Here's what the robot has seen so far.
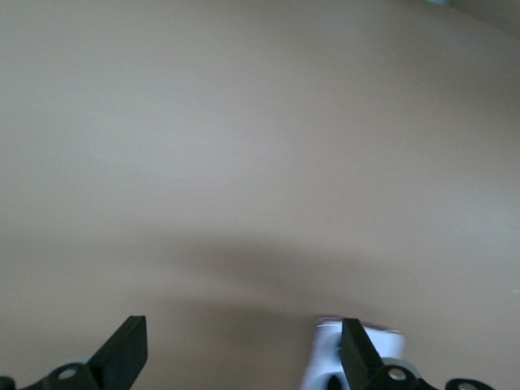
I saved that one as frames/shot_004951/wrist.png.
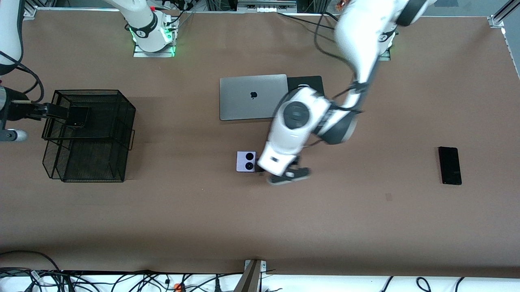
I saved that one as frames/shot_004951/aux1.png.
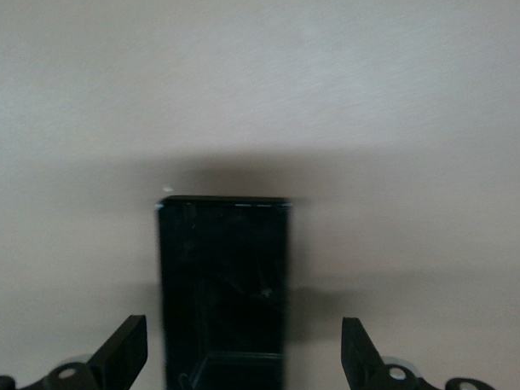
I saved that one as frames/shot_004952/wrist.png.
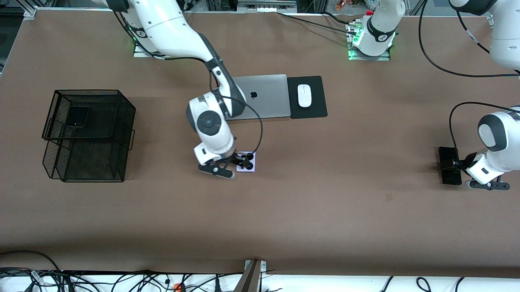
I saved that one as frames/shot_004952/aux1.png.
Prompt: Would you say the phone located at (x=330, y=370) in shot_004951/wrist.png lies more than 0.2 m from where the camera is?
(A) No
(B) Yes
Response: (B) Yes

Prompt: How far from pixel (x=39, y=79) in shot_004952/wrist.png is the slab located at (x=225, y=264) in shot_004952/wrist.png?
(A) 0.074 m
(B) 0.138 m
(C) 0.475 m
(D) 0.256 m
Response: (B) 0.138 m

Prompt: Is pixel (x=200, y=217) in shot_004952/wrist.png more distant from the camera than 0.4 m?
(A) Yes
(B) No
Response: (B) No

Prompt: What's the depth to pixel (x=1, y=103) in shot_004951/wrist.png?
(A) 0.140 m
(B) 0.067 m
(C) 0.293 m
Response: (C) 0.293 m

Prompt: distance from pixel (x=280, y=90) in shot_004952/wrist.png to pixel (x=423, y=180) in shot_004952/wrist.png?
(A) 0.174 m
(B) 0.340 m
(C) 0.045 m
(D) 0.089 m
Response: (D) 0.089 m

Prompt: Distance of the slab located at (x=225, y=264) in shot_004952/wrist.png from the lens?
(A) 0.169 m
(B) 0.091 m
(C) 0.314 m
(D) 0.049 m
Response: (A) 0.169 m

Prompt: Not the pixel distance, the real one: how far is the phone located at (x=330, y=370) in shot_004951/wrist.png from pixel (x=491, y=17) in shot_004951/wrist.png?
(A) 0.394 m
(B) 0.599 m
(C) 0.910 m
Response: (A) 0.394 m

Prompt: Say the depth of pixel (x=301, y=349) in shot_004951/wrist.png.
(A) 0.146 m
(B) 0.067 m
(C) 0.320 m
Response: (C) 0.320 m

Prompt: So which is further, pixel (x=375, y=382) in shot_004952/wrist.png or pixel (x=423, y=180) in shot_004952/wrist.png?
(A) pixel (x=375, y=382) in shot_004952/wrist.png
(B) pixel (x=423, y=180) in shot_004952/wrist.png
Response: (B) pixel (x=423, y=180) in shot_004952/wrist.png

